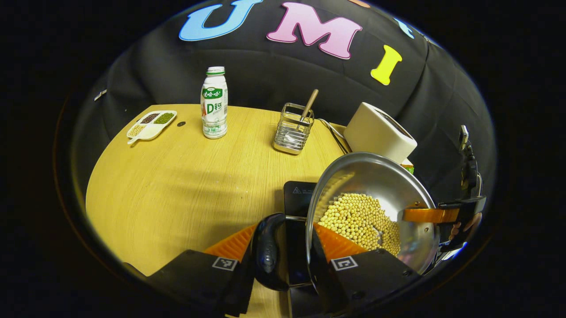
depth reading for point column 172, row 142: 28 centimeters
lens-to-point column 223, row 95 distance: 26 centimeters
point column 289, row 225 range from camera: 16 centimeters
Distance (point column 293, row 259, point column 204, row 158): 27 centimeters
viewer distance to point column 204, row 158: 28 centimeters
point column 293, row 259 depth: 12 centimeters
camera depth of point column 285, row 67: 44 centimeters
